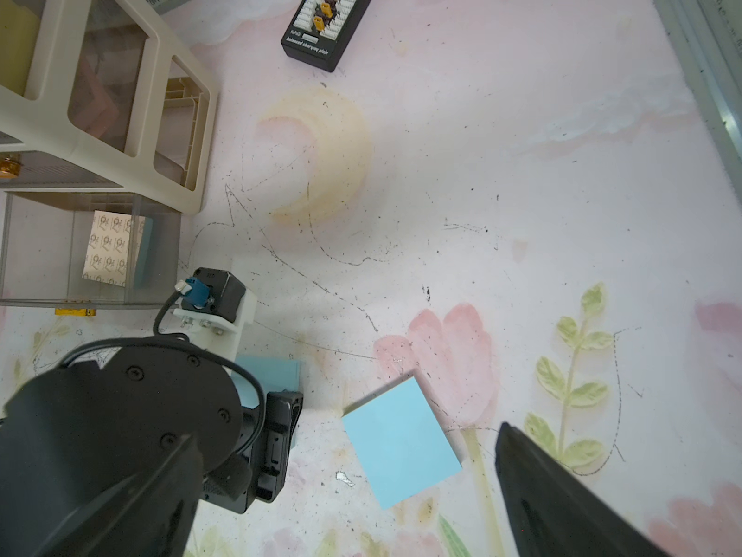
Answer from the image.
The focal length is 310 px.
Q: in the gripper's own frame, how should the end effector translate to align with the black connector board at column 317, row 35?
left: 3.4 cm, then up: 15.2 cm
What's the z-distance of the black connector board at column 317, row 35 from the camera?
about 34.1 cm
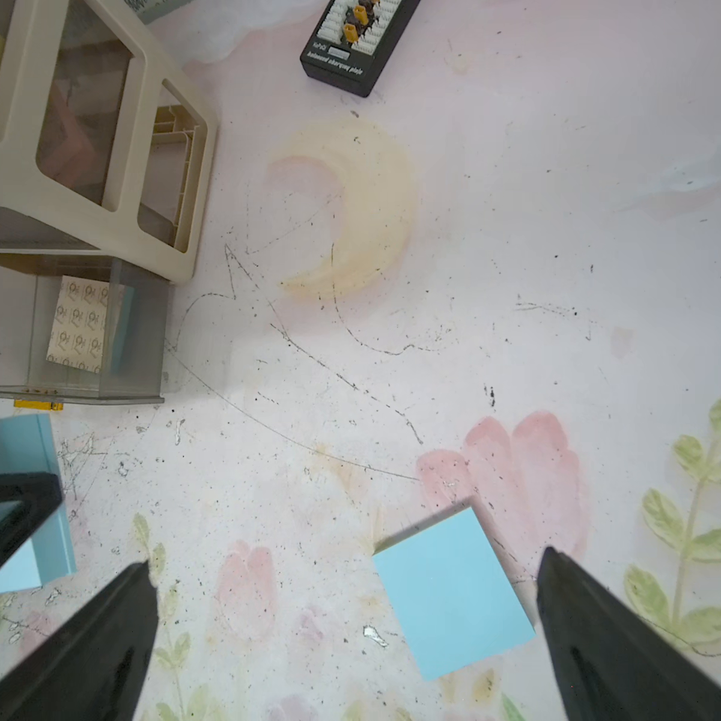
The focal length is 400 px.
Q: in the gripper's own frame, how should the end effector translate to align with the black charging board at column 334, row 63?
left: 1.0 cm, then up: 13.9 cm
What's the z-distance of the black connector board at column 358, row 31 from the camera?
about 33.8 cm
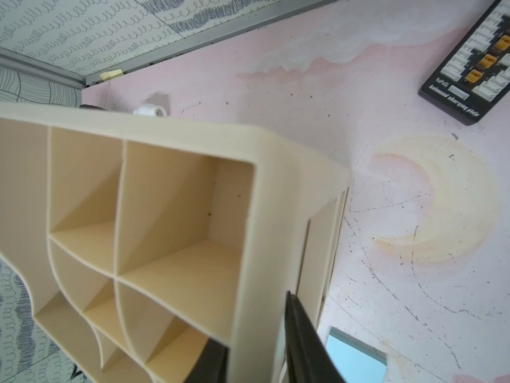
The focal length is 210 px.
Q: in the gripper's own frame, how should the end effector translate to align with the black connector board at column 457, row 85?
right: 21.7 cm, then up: 7.6 cm
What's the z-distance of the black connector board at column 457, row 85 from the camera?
about 23.7 cm
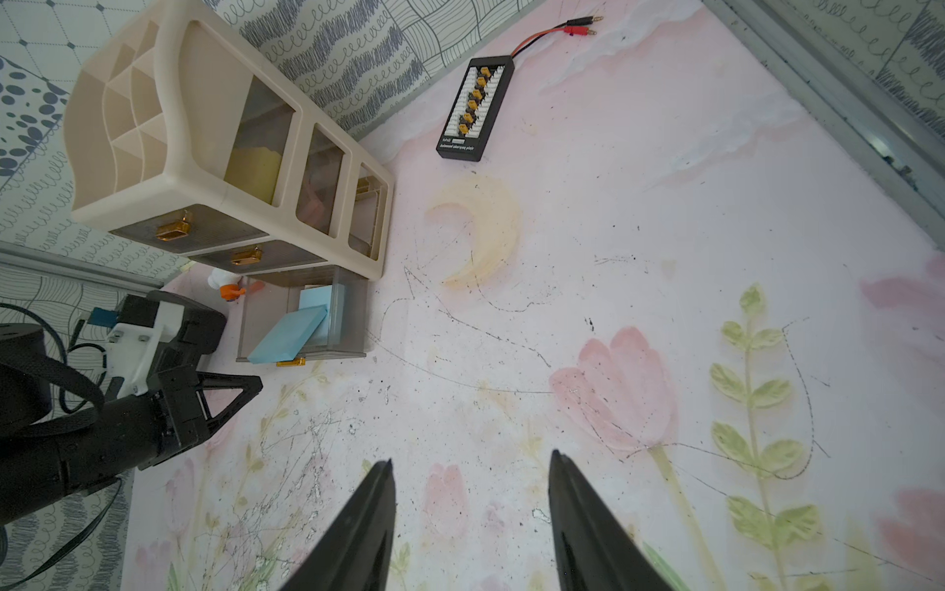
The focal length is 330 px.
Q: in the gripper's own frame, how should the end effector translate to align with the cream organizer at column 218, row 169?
left: 21.9 cm, then up: 4.7 cm
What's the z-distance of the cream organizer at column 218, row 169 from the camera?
about 28.6 cm
